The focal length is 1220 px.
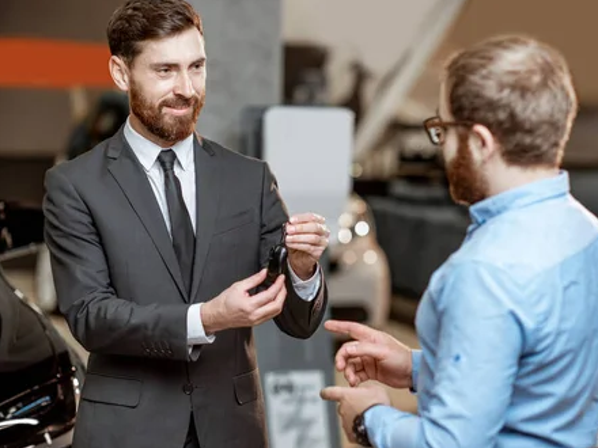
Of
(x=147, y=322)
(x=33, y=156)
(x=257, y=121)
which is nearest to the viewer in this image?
(x=147, y=322)

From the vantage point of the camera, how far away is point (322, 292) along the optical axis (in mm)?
2545

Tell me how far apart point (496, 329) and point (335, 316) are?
617 cm

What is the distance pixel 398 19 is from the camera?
13676mm

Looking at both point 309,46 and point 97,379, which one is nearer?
point 97,379

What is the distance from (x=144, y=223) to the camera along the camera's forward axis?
7.90 ft

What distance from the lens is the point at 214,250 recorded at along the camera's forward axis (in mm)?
2456

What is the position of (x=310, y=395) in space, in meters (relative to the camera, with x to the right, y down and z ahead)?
(0.04, 0.64, 4.51)

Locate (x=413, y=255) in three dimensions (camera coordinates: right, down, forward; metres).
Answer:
(1.02, 0.28, 10.77)

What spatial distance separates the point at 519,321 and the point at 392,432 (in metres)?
0.29

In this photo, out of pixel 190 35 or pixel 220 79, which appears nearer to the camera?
pixel 190 35

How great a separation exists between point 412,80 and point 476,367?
13191 mm

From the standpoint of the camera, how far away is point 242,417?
254 centimetres

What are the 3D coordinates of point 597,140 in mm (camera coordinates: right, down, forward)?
(5209, -1461, 21084)

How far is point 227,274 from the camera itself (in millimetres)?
2470

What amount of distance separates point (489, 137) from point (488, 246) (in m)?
0.17

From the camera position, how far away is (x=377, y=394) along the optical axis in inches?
81.6

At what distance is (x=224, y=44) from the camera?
434 cm

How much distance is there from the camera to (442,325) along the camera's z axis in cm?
189

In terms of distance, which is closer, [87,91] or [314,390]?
[314,390]

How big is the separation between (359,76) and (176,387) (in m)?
12.1

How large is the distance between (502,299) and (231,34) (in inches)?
106

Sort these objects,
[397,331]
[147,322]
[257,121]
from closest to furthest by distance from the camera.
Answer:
1. [147,322]
2. [257,121]
3. [397,331]
